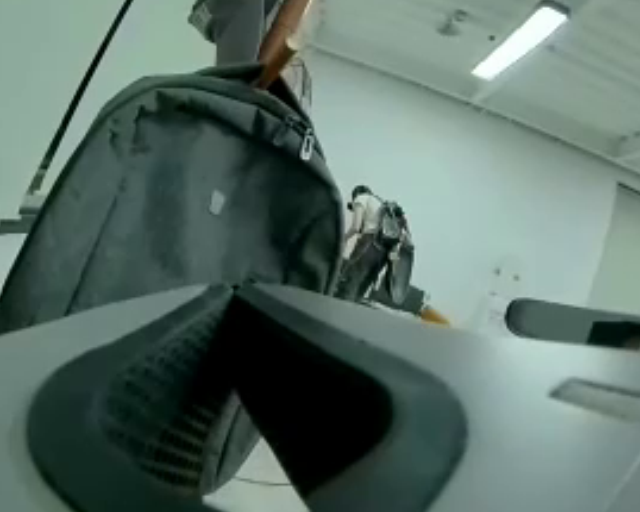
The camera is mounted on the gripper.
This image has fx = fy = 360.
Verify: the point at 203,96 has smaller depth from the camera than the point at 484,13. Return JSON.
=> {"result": true}
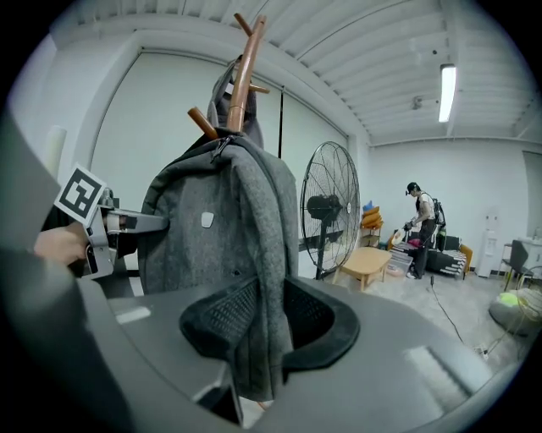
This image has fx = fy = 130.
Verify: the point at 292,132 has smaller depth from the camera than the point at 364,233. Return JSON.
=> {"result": true}
